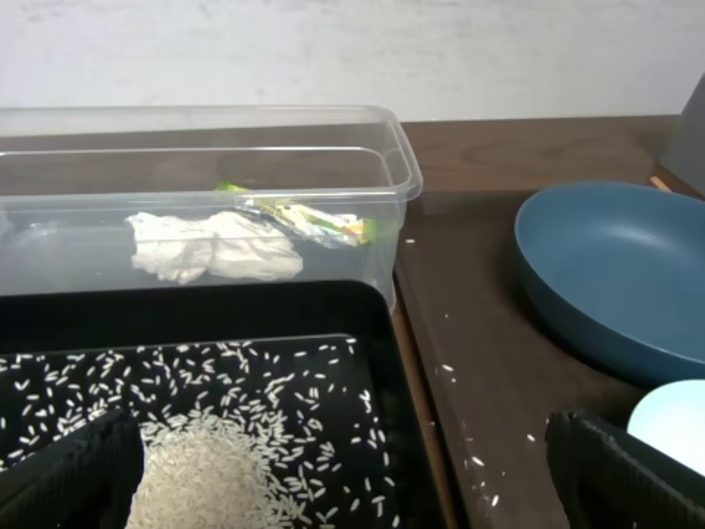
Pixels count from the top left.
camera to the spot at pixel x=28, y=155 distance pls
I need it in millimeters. It's 356 mm away.
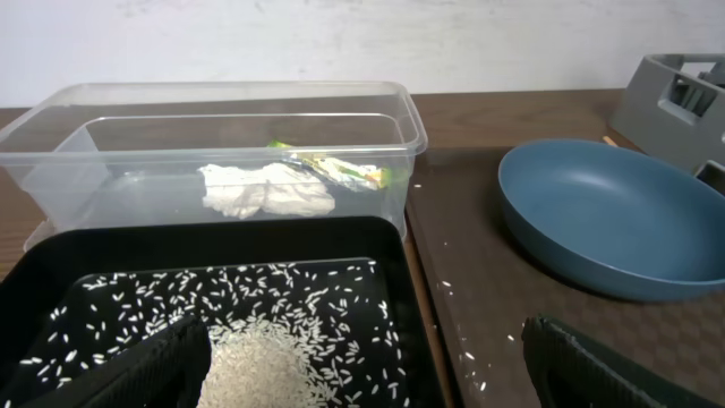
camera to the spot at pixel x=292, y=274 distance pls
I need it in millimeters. It's 300 mm away.
